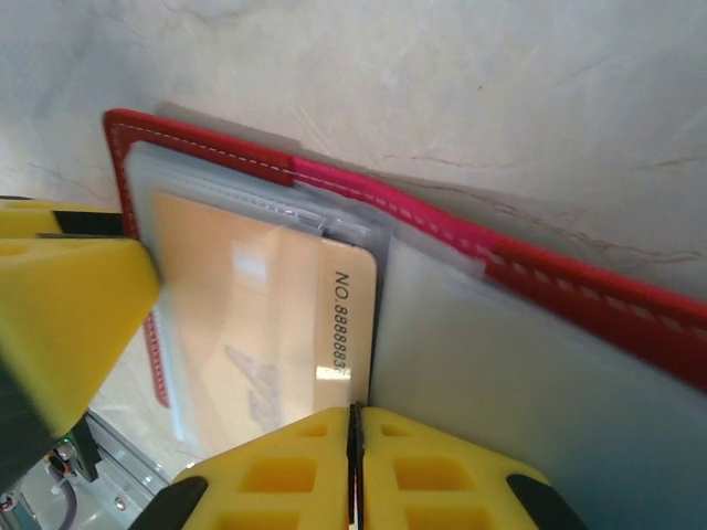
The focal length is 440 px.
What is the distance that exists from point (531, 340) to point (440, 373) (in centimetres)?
1.8

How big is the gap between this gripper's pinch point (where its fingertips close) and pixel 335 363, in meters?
0.016

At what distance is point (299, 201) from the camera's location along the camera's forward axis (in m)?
0.082

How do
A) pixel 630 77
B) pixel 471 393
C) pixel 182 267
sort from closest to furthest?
pixel 630 77, pixel 471 393, pixel 182 267

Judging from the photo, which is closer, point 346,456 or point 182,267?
point 346,456

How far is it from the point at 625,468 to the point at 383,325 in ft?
0.138

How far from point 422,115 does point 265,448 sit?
60 millimetres

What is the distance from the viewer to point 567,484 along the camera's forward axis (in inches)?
2.70

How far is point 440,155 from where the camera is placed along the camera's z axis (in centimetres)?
6.9

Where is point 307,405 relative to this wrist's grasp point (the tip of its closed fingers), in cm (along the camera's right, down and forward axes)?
(-1.1, -0.3, 0.6)

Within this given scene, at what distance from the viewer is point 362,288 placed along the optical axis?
78mm

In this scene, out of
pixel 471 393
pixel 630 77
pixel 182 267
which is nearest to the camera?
pixel 630 77

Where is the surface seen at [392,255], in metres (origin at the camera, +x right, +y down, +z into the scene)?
(0.008, -0.002, 0.074)

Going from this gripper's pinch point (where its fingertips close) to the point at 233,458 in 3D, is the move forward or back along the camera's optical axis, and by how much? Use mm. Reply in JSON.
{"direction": "back", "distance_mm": 25}

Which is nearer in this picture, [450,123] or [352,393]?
[450,123]

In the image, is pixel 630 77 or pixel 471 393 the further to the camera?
pixel 471 393

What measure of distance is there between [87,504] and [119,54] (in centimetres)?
37.5

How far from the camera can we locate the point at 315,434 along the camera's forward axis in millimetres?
79

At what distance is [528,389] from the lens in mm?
67

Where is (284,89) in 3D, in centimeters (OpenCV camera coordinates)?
(-1.2, -3.3, 8.2)

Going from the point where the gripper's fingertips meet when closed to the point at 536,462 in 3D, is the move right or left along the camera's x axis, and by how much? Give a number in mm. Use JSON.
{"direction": "right", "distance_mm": 29}

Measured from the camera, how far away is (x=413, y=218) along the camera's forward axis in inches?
2.77

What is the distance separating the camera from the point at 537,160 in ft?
0.200

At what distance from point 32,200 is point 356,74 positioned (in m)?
0.112

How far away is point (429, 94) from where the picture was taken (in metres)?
0.066

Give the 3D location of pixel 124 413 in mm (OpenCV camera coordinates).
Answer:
(-115, 75, 221)
